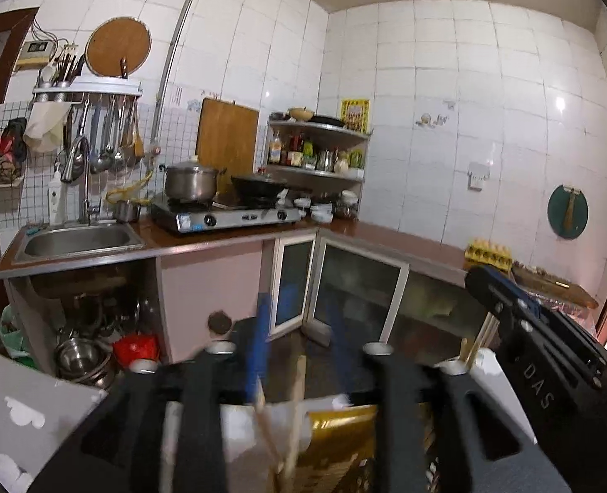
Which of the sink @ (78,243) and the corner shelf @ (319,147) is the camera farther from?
The corner shelf
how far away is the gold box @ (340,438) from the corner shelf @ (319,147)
About 192.6 centimeters
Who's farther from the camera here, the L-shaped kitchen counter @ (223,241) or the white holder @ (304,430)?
The L-shaped kitchen counter
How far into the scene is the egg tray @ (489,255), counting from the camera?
About 112.6 centimeters
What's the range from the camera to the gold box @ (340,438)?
About 12.2 centimeters
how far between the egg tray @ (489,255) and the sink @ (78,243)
About 187.3 centimeters
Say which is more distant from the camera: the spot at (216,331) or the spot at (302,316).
The spot at (302,316)
